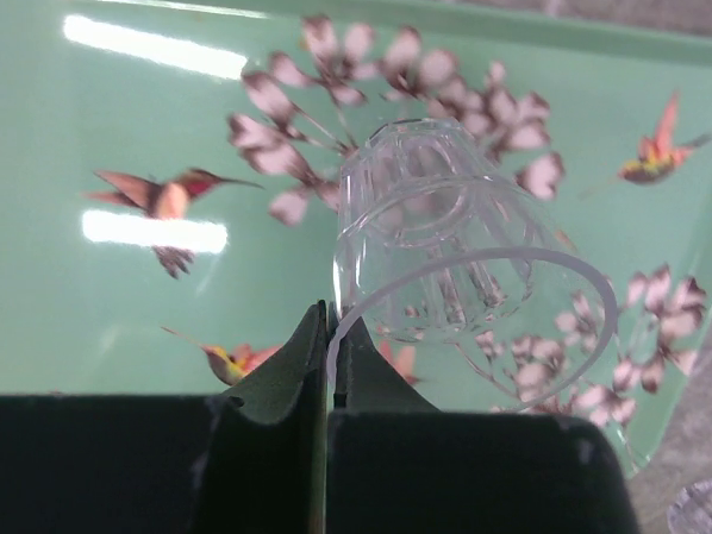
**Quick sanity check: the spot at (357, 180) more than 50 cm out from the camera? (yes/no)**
No

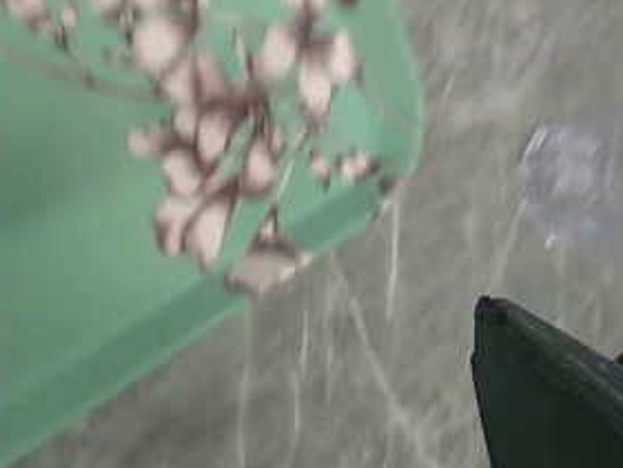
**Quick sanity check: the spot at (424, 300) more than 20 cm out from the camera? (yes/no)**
Yes

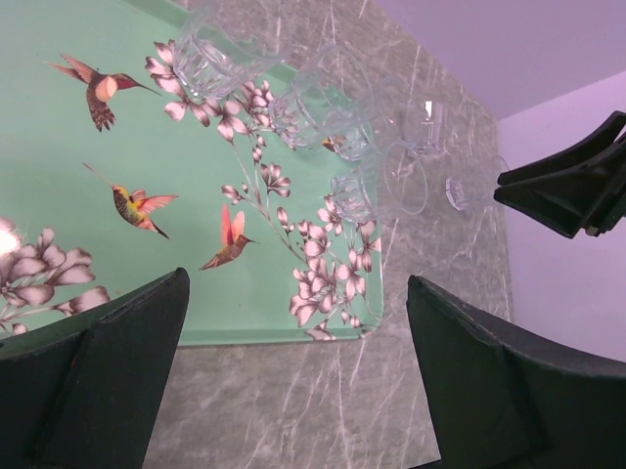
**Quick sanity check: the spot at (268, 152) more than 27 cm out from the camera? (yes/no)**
Yes

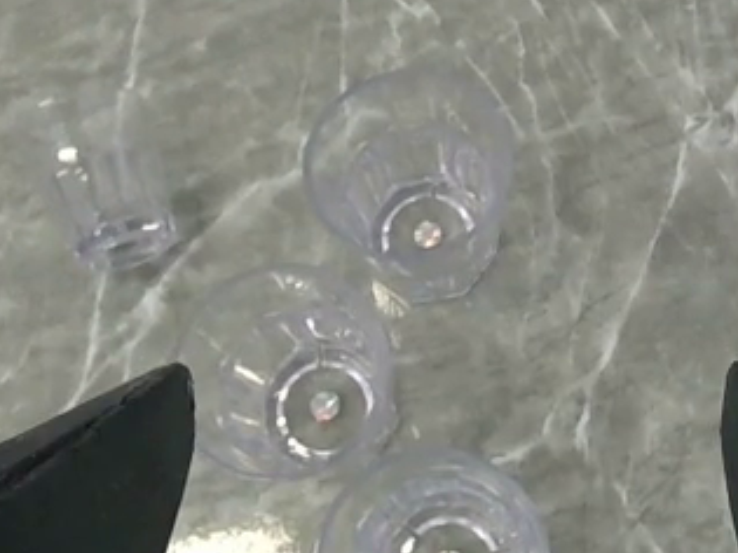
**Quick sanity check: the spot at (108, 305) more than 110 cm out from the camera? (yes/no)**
No

